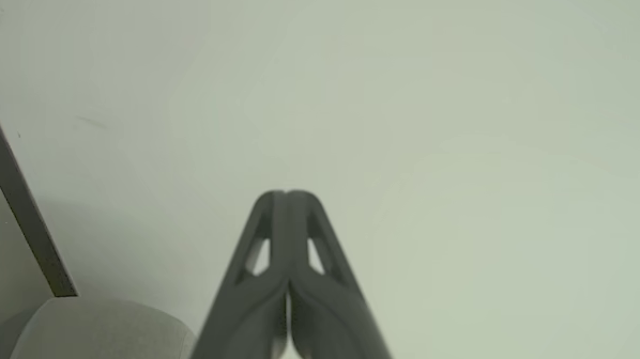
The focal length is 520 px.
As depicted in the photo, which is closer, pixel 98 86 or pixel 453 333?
pixel 98 86

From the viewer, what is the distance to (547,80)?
0.69 m

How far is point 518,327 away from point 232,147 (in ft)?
2.07

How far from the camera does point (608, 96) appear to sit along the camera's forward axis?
0.70m

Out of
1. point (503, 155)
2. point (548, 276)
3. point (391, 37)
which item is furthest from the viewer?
point (548, 276)

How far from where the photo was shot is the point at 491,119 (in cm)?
76.2

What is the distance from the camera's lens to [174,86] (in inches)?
29.04

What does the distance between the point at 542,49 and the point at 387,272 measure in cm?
45.0

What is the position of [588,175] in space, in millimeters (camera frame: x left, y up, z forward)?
(-392, 5, 773)

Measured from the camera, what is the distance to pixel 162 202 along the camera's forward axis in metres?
0.85

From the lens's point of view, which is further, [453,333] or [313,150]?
[453,333]

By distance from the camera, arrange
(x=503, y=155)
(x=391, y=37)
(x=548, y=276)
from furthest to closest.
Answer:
(x=548, y=276)
(x=503, y=155)
(x=391, y=37)

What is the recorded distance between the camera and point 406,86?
2.323 feet

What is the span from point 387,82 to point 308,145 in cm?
16.1

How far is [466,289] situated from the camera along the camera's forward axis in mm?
942

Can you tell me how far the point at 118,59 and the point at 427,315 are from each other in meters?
0.69

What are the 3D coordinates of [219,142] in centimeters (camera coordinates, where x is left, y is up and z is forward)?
(15.2, 5.5, 79.0)

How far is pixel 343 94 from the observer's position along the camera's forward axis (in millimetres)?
720

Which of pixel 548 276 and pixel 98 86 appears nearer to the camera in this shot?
pixel 98 86

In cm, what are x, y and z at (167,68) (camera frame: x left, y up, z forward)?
(21.4, 15.5, 72.3)

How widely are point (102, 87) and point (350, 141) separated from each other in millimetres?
372

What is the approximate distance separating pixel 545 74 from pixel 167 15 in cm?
50.4

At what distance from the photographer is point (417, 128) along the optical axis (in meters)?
0.75
